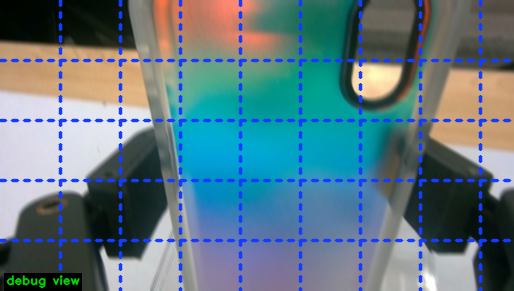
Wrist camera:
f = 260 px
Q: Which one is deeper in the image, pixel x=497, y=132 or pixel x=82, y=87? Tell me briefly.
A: I'd go with pixel x=82, y=87.
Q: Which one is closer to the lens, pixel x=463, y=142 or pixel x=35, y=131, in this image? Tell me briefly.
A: That would be pixel x=463, y=142.
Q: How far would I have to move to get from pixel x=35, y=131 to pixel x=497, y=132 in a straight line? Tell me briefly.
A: Approximately 0.422 metres.
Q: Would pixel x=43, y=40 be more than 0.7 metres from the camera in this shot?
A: Yes.
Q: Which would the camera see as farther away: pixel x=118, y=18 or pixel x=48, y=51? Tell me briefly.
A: It's pixel x=118, y=18.
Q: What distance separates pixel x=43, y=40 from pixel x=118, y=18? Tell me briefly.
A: Around 0.336 metres.
